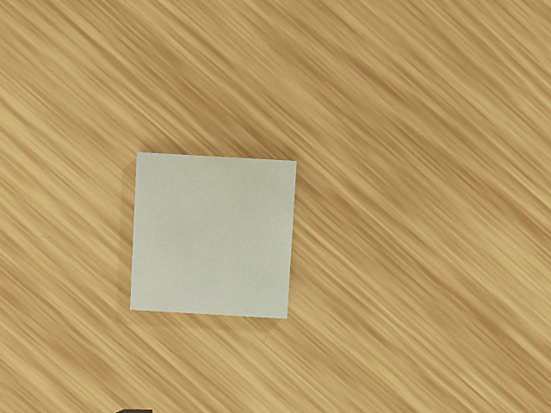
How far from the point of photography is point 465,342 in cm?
19.1

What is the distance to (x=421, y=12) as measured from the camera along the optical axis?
0.183 meters

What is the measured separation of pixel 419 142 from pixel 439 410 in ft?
0.342

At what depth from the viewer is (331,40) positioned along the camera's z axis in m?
0.182

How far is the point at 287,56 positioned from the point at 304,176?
46 mm

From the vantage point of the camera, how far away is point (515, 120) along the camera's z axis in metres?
0.187

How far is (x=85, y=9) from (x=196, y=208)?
0.085 m

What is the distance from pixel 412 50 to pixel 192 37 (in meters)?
0.083

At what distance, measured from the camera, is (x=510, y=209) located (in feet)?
0.619

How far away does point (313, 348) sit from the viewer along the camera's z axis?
188 millimetres

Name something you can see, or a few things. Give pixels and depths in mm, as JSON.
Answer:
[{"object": "tile", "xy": [213, 235], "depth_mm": 177}]

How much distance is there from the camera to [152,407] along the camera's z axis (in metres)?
0.185

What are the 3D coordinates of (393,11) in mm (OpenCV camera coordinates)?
(44, -73, 182)

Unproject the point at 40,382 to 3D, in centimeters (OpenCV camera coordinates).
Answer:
(-9.2, 6.9, 18.3)

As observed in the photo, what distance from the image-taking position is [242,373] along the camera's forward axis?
0.187 meters
